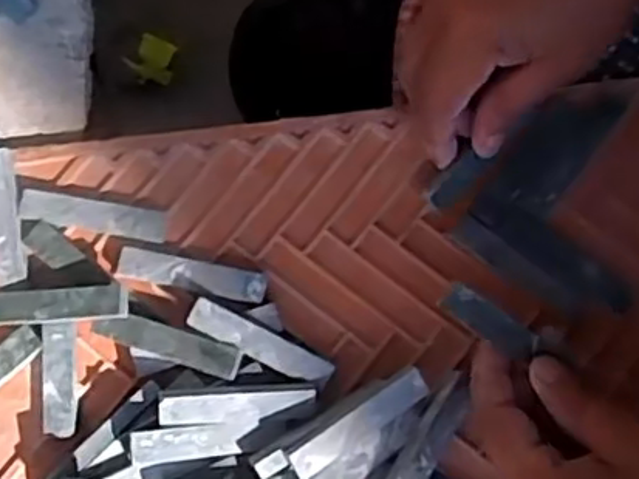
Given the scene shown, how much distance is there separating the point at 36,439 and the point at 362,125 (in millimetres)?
193

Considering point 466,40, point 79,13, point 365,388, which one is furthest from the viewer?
point 79,13

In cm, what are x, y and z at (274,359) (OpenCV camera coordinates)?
(-1.9, 5.0, 36.6)

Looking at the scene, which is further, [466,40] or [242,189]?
[242,189]

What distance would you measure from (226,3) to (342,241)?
1.812ft

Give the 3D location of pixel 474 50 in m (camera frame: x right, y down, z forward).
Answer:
(0.057, -0.069, 0.326)

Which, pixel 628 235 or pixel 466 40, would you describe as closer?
pixel 466 40

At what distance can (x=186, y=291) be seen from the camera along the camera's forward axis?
37.6cm

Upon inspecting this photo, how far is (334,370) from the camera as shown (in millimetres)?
375

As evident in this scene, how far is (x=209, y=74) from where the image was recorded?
33.93 inches

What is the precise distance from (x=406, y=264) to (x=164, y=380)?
0.114 metres

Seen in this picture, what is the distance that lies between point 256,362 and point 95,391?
7.1 cm

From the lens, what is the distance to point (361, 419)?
35.7 centimetres

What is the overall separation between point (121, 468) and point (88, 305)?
0.220ft

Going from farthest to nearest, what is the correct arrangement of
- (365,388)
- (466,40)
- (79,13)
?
(79,13)
(365,388)
(466,40)

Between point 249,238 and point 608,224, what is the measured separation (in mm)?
154

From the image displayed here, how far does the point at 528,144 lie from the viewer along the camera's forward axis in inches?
15.21

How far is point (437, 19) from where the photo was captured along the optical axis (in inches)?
13.33

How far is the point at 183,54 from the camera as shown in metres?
0.862

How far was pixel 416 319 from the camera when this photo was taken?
382mm

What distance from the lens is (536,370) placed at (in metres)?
0.339

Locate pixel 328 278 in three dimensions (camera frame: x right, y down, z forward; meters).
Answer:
(0.004, 0.017, 0.385)

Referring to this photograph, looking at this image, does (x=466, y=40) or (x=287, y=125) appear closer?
(x=466, y=40)
